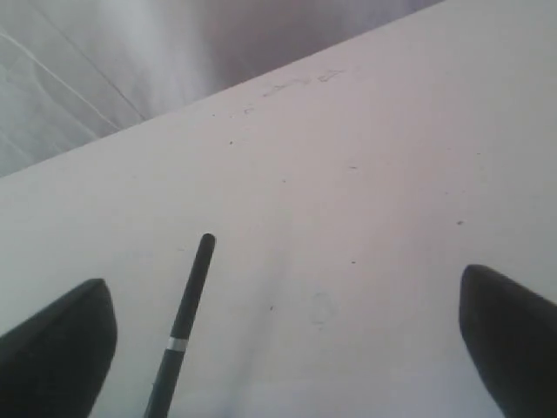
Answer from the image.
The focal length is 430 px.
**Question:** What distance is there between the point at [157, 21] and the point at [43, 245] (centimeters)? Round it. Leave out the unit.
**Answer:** 24

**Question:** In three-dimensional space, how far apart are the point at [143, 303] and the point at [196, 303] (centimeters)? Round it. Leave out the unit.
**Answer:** 9

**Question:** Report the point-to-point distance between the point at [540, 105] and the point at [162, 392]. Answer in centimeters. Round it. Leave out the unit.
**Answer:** 24

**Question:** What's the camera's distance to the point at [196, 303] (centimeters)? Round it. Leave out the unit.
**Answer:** 21

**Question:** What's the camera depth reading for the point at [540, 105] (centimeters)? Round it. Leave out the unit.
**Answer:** 24

